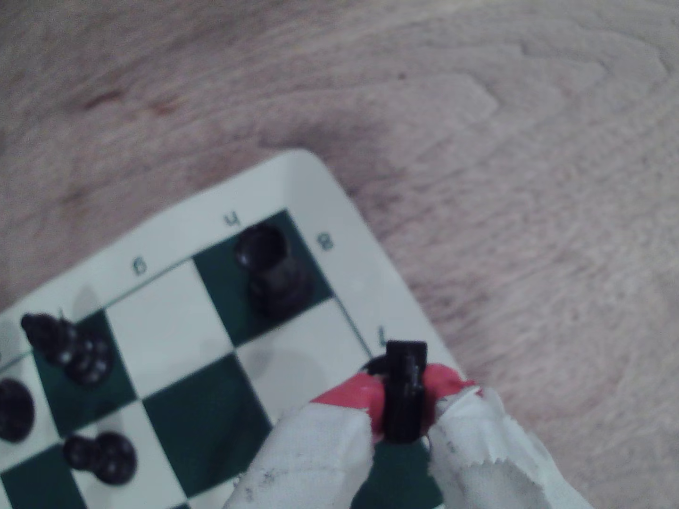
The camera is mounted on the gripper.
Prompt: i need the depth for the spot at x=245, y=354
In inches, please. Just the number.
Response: 7.2

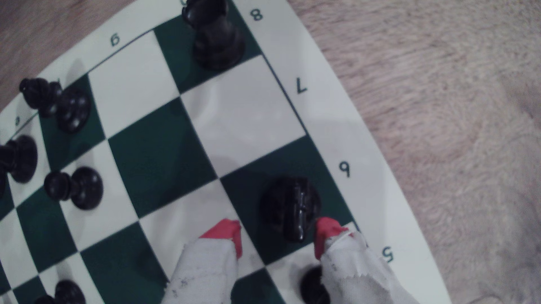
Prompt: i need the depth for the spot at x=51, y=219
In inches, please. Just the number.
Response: 4.9

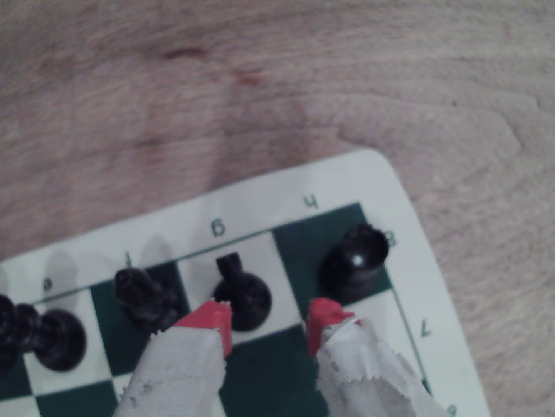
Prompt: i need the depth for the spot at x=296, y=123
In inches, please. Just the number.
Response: 8.0

